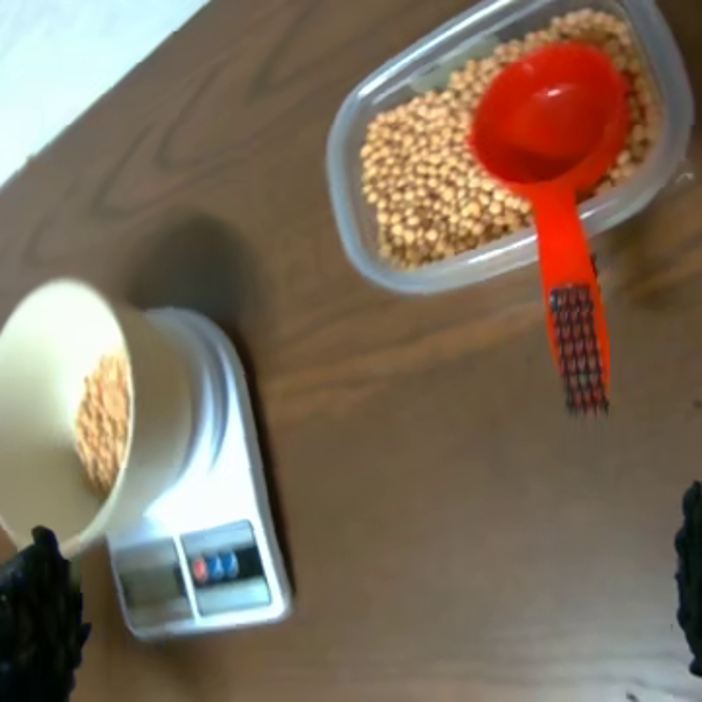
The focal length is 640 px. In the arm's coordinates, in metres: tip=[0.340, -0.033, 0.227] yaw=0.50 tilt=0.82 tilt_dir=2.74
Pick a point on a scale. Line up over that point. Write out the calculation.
Scale: pixel (197, 558)
Spot straight below the gripper: (644, 505)
Error right in the image ≈ -0.274 m
Error up in the image ≈ -0.045 m
Image right, in the arm's axes = (cos(yaw), sin(yaw)) = (cos(0.50), sin(0.50)) = (0.878, 0.479)
Image up, in the arm's axes = (-sin(yaw), cos(yaw)) = (-0.479, 0.878)
Move = error right × image right + error up × image up = -0.274 × (0.878, 0.479) + (-0.045) × (-0.479, 0.878) = (-0.219, -0.171) m
Target = tip + move = (0.340, -0.033) + (-0.219, -0.171) = (0.121, -0.204) m
Length of the move = √((-0.219)² + (-0.171)²) = 0.278 m
Lined up to begin with (within 0.02 m)? 0.278 ≥ 0.02, so no
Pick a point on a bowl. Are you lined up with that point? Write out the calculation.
Bowl: pixel (69, 328)
Spot straight below the gripper: (644, 505)
Error right in the image ≈ -0.352 m
Error up in the image ≈ 0.109 m
Image right, in the arm's axes = (cos(yaw), sin(yaw)) = (cos(0.50), sin(0.50)) = (0.878, 0.479)
Image up, in the arm's axes = (-sin(yaw), cos(yaw)) = (-0.479, 0.878)
Move = error right × image right + error up × image up = -0.352 × (0.878, 0.479) + 0.109 × (-0.479, 0.878) = (-0.361, -0.073) m
Target = tip + move = (0.340, -0.033) + (-0.361, -0.073) = (-0.021, -0.106) m
Length of the move = √((-0.361)² + (-0.073)²) = 0.368 m
Lined up (within 0.02 m)? 0.368 ≥ 0.02, so no
